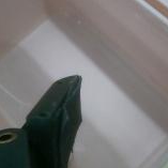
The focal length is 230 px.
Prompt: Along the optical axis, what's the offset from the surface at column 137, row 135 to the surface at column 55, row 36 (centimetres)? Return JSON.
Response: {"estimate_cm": 5.5}

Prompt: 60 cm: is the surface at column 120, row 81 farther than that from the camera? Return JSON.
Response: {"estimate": false}

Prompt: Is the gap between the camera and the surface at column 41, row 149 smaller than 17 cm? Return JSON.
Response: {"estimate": true}

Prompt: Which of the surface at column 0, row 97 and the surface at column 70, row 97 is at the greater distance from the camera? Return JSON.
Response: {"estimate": "surface at column 0, row 97"}

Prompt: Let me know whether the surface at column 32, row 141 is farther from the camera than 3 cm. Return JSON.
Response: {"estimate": true}

